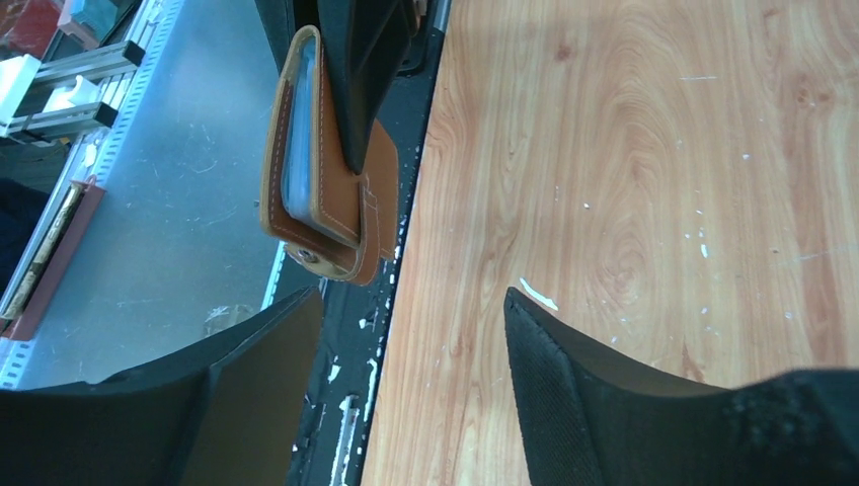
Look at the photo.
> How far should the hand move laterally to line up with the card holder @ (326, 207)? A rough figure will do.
That's 3 cm left.
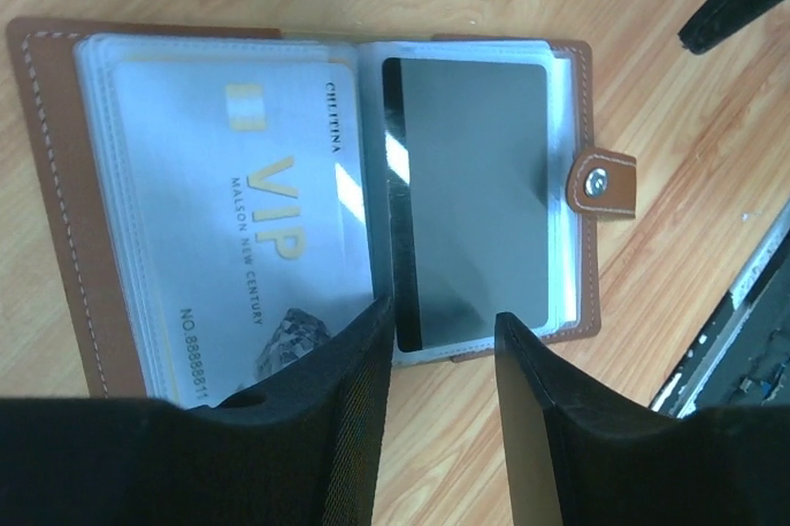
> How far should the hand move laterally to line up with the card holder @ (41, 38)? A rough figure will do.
That's 9 cm left.
